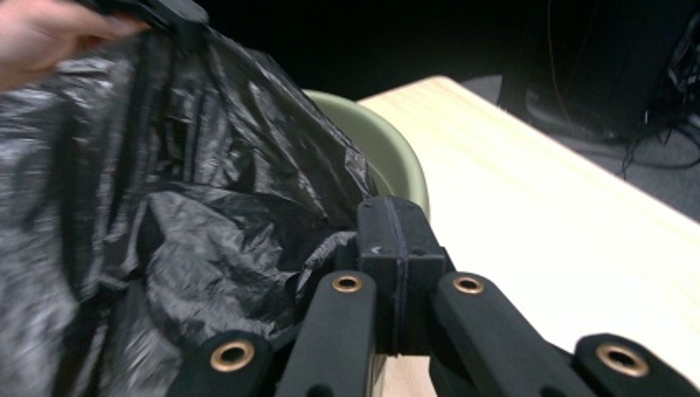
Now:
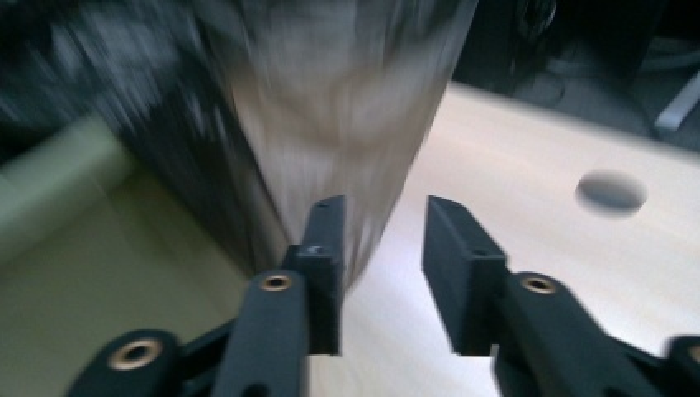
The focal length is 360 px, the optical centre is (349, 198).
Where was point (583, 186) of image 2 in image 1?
out of view
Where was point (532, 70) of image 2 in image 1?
[669, 122]
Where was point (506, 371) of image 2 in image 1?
on the gripper
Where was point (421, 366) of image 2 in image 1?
out of view
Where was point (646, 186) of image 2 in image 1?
out of view
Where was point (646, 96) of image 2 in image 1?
out of view
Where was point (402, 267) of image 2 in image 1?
hidden
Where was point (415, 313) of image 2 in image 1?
out of view
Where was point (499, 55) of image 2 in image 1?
[634, 101]
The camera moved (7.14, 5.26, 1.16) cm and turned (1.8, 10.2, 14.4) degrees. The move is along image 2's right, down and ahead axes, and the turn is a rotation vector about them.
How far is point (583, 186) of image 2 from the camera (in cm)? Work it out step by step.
Match in image 1: out of view, so can't triangulate
Depth ≈ 32.6 cm
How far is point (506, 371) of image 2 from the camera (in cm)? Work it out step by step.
Match in image 1: it moves with the camera, so can't triangulate
Depth ≈ 6.7 cm
